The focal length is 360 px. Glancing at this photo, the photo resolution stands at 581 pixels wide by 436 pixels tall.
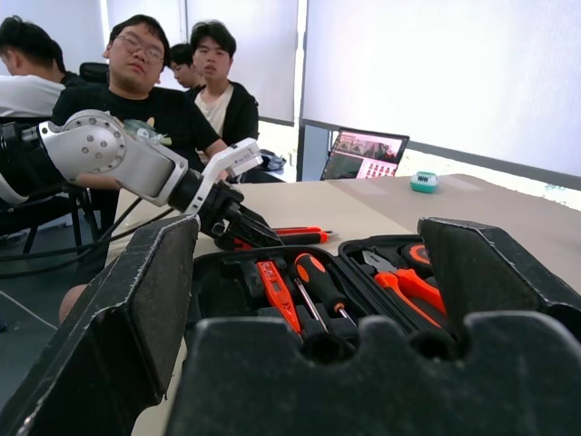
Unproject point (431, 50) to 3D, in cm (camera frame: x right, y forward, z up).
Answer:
(43.0, 106.0, 48.9)

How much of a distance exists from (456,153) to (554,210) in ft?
1.356

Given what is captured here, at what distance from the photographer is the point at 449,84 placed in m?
1.019

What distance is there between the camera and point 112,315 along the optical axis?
0.057m

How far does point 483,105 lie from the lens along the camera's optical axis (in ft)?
3.091

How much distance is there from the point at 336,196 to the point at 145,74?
2.182 feet

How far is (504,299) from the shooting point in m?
0.067

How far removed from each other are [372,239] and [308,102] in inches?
53.74

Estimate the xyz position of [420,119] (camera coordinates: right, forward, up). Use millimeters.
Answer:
(416, 1112, 297)

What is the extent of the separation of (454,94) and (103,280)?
1.131 metres

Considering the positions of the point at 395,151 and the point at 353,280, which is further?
the point at 395,151

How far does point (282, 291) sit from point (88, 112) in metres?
0.236

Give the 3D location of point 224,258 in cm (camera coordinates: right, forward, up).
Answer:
(-6.0, 34.4, -4.1)

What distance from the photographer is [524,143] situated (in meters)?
0.865

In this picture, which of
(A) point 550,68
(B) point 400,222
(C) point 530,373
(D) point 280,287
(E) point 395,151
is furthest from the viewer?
(E) point 395,151

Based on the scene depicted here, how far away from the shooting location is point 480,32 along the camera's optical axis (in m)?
0.931

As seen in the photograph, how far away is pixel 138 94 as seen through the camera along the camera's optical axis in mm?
990

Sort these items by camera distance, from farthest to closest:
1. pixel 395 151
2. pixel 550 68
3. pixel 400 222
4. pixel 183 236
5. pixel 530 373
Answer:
pixel 395 151 → pixel 550 68 → pixel 400 222 → pixel 183 236 → pixel 530 373

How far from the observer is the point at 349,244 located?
15.19 inches

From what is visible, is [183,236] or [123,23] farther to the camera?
[123,23]

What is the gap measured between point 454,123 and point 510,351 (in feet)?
3.623

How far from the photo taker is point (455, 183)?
790mm

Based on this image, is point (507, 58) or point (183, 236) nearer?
point (183, 236)
